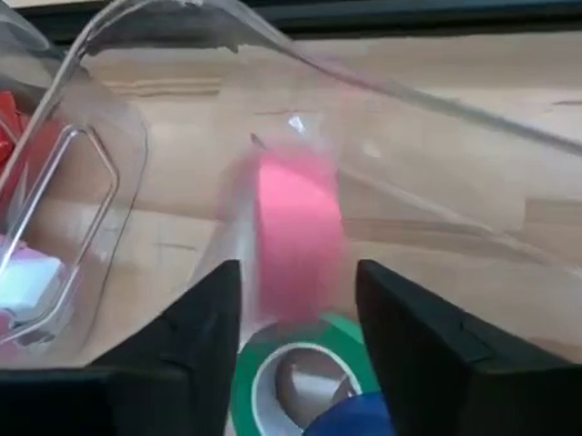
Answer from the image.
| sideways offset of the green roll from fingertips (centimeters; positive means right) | 1.4 |
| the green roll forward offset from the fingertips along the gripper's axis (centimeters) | 3.0 |
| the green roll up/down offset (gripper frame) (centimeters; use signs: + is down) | 4.4 |
